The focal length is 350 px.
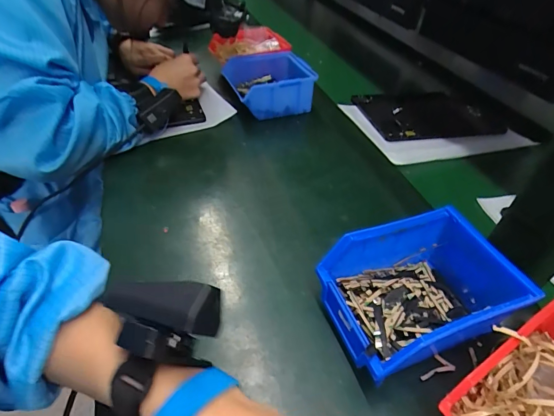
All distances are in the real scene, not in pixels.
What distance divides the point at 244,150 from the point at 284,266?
21.2 centimetres

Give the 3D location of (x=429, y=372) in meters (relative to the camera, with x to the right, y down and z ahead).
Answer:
(0.124, 0.134, 0.285)

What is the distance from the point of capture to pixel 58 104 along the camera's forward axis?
1.345 feet

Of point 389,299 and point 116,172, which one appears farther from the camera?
point 116,172

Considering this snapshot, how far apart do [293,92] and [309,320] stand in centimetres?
36.7

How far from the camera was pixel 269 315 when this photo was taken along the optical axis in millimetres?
325

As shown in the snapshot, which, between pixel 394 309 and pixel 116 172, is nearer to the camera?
pixel 394 309

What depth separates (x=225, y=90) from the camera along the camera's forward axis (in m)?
0.613

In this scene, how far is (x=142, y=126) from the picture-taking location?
1.650 feet

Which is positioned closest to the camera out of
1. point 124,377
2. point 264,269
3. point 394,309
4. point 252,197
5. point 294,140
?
point 124,377

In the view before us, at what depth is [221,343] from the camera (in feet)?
0.993

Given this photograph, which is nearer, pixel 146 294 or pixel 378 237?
pixel 146 294

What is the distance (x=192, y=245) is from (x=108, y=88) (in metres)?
0.253

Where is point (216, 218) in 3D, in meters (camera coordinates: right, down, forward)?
(-0.070, 0.012, 0.410)

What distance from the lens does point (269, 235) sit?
0.395m

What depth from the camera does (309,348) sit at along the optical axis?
0.996 feet

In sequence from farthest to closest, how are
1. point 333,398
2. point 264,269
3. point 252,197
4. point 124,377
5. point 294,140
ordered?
point 294,140
point 252,197
point 264,269
point 333,398
point 124,377

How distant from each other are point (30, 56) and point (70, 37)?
0.076 m

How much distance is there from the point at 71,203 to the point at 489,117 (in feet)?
2.494

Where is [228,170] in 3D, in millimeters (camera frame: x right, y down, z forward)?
(-67, -51, 484)

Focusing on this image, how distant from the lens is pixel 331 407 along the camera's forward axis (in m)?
0.268

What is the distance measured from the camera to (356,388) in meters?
0.279

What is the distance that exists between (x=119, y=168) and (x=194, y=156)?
0.345ft
